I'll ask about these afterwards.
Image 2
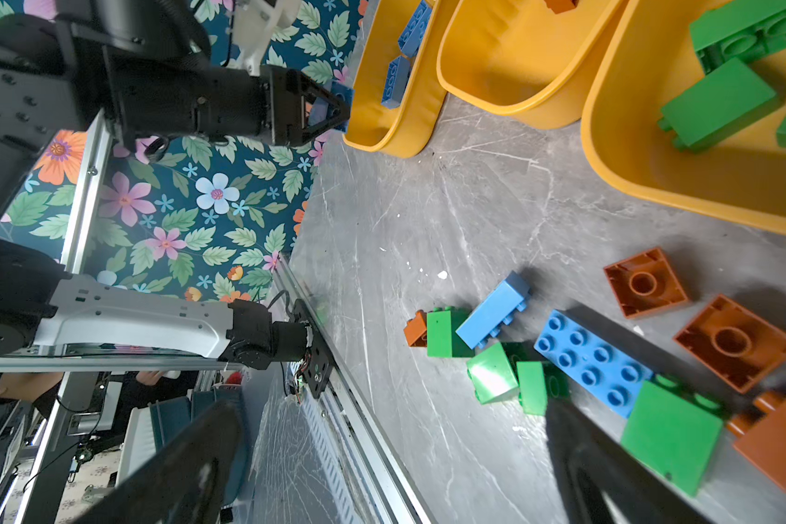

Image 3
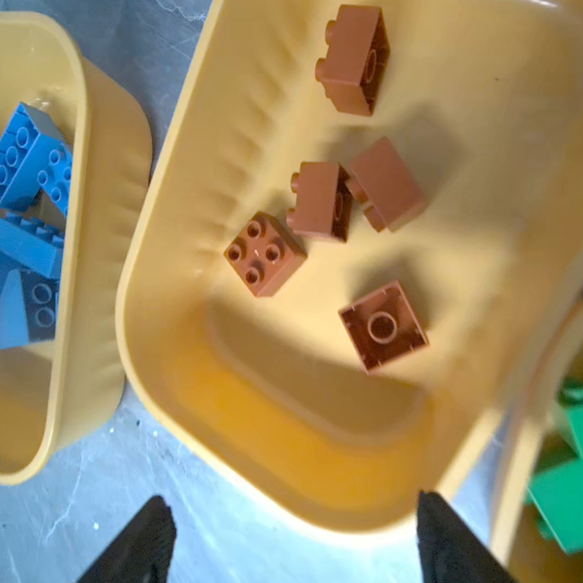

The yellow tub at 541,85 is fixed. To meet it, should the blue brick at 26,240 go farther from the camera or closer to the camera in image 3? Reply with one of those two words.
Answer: Closer.
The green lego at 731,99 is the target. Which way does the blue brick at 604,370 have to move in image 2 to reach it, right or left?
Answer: Right.
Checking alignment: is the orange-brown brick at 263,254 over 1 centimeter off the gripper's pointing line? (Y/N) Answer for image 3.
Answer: Y.
